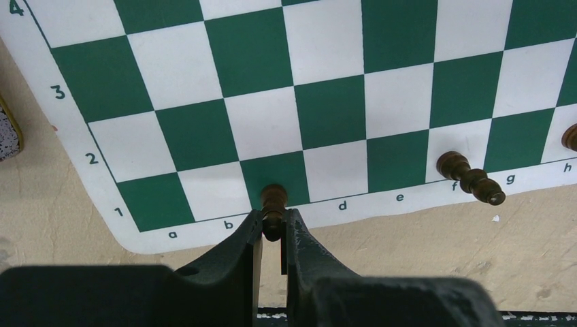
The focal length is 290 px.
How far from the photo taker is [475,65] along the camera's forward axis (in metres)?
0.153

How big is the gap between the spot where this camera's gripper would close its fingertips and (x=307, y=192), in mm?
39

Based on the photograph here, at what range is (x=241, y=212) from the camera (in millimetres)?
186

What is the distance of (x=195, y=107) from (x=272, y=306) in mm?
166

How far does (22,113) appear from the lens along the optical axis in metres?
0.149

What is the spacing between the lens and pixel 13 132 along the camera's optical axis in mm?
150

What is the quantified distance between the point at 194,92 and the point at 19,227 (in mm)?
146

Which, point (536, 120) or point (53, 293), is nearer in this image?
point (53, 293)

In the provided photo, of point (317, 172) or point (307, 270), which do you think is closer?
point (307, 270)

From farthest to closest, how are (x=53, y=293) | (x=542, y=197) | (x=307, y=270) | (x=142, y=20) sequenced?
1. (x=542, y=197)
2. (x=142, y=20)
3. (x=307, y=270)
4. (x=53, y=293)

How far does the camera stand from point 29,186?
0.553 ft

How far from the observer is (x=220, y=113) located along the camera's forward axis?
6.13 inches

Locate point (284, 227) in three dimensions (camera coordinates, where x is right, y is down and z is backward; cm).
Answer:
(-0.4, 2.8, -13.3)

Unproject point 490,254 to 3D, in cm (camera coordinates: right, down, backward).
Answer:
(15.1, 6.7, -22.1)

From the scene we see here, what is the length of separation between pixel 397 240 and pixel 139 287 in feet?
0.661

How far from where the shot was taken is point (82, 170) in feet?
0.543

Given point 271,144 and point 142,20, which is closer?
point 142,20

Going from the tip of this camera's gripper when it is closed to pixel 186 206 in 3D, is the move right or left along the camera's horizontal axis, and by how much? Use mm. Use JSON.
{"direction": "left", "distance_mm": 59}

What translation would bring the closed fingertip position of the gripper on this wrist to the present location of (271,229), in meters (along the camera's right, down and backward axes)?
(-0.002, 0.004, 0.014)

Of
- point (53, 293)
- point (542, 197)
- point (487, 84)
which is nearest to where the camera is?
point (53, 293)

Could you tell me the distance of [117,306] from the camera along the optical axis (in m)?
0.031

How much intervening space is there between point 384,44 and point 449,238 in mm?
147

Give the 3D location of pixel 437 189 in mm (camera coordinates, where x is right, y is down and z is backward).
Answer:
(94, 15, -188)

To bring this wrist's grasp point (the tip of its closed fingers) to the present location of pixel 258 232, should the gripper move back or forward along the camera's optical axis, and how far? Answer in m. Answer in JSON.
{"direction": "back", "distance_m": 0.034}

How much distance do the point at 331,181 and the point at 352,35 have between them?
8.2cm

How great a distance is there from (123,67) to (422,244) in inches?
8.56

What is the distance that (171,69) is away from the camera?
144 millimetres
